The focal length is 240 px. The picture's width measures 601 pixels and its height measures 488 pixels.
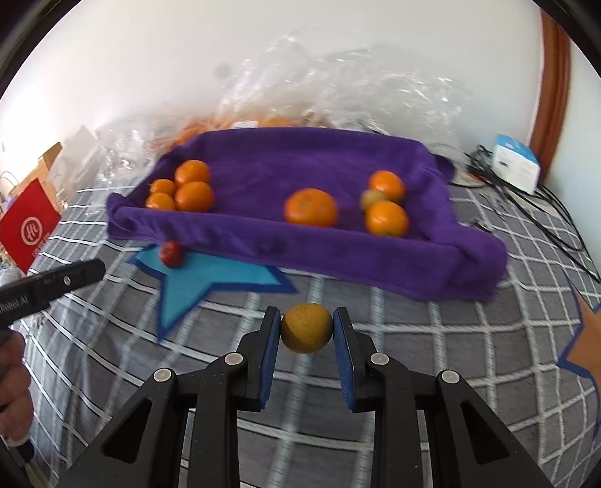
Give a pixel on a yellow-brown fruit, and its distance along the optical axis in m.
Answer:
(307, 327), 0.106 m

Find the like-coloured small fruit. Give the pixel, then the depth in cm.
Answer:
(372, 199), 19.7 cm

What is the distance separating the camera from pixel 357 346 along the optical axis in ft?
0.275

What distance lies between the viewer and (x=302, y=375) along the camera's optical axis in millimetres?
121

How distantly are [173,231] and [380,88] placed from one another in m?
0.357

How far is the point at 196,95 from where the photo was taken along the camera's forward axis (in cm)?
40.8

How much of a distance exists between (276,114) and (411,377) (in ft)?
1.337

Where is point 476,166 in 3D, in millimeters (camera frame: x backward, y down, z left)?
(-299, -133, -289)

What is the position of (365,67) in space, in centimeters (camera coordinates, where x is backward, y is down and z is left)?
(-31.3, -30.4, -10.7)

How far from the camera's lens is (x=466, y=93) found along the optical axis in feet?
0.871

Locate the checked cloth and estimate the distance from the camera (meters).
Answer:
(417,338), 0.128 meters

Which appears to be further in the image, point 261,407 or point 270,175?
point 270,175

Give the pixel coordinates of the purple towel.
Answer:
(302, 161)

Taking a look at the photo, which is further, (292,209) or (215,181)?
(215,181)

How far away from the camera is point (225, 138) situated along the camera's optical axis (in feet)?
1.061

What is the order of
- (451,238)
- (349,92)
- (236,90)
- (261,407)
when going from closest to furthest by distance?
(261,407)
(451,238)
(349,92)
(236,90)

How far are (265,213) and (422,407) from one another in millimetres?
196

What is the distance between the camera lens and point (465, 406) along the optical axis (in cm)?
4.7

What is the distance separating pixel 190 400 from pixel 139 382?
0.098 m

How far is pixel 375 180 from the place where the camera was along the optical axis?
0.687 ft

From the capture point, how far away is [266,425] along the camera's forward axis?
0.099 m
